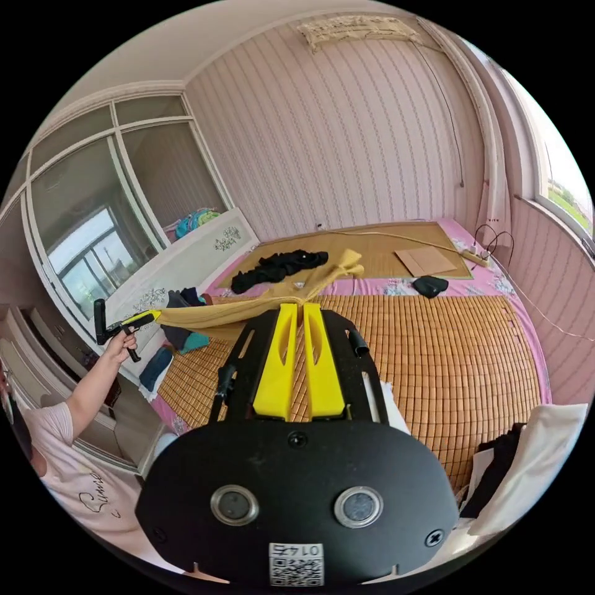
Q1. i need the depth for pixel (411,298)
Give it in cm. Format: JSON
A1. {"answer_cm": 70.2}

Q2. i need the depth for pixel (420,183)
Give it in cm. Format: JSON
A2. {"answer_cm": 101.5}

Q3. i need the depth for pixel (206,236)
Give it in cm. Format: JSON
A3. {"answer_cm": 145.8}

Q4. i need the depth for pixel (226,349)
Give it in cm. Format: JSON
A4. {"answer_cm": 86.4}

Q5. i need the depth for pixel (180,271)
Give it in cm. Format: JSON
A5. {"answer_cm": 126.0}

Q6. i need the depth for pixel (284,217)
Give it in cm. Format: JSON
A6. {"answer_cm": 173.4}

